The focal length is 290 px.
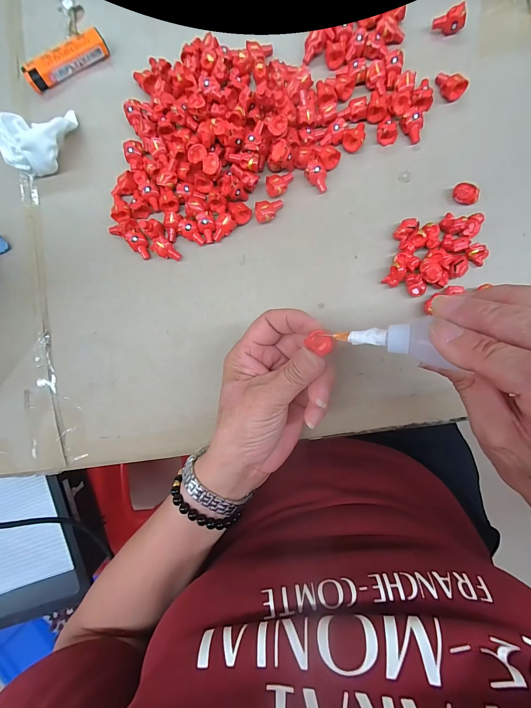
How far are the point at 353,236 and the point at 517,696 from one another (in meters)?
0.29

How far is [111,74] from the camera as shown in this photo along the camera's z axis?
0.29m

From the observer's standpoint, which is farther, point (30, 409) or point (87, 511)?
point (87, 511)

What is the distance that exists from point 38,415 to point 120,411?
0.08 m

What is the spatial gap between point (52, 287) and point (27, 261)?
0.113 ft

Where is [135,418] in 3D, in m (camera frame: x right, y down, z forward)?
(-0.121, 0.060, 0.273)

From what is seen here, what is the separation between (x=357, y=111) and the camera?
0.26 m

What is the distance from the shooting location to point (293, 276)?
0.27 metres

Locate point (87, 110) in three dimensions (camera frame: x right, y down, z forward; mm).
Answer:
(-174, -238, 286)

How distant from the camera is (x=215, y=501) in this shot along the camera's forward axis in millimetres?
225

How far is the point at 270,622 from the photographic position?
0.17m

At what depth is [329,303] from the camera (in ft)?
0.86

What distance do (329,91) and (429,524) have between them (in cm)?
37.7

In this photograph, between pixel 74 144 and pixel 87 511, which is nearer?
pixel 74 144

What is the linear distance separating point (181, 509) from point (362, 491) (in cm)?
15.9

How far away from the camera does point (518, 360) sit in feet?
0.39

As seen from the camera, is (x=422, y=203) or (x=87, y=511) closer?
(x=422, y=203)

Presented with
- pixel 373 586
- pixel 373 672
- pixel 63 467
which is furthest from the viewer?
pixel 63 467

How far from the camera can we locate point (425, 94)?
0.25 metres

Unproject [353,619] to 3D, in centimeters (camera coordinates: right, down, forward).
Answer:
(4.8, 14.6, 16.2)

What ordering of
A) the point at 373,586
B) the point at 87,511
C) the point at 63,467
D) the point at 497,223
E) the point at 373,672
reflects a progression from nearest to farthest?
the point at 373,672
the point at 373,586
the point at 497,223
the point at 63,467
the point at 87,511

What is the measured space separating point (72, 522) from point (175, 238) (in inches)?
18.77

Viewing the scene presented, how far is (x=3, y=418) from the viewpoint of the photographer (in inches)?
10.96
